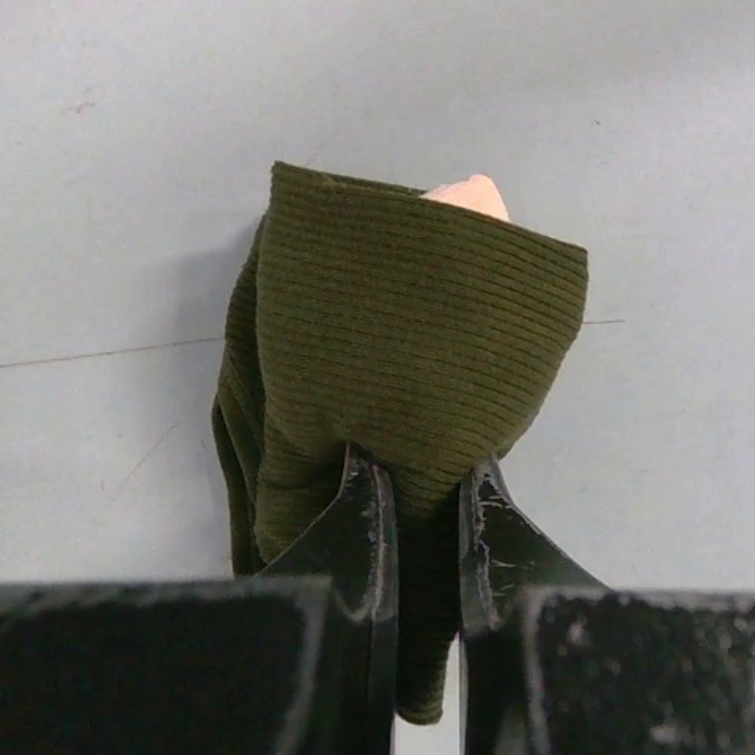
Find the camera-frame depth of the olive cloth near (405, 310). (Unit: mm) 124 mm
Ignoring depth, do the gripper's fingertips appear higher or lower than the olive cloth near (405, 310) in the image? lower
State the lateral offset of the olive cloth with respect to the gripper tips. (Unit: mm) left 6 mm
